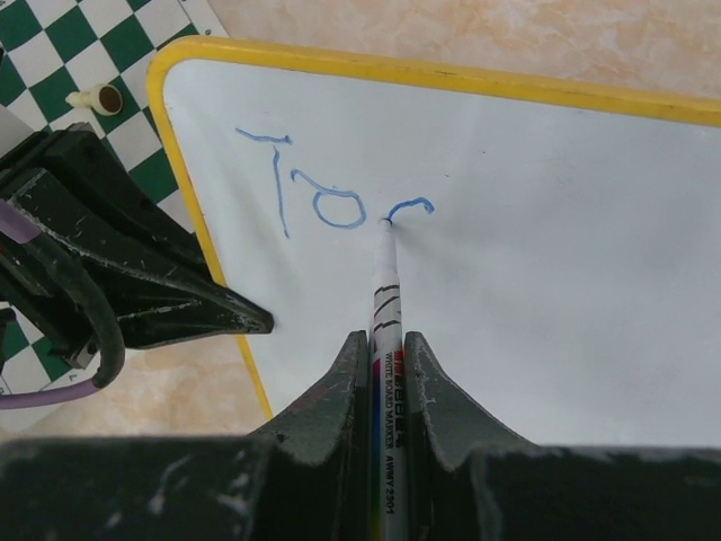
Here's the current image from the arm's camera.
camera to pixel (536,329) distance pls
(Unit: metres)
0.204 meters

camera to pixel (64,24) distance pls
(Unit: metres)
0.436 meters

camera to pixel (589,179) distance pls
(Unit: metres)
0.150 meters

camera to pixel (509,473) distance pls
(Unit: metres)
0.032 meters

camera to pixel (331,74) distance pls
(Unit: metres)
0.153 meters

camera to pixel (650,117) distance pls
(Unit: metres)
0.131 meters

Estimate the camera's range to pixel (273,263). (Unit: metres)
0.226 meters

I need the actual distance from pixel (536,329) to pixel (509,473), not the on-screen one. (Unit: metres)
0.185 meters

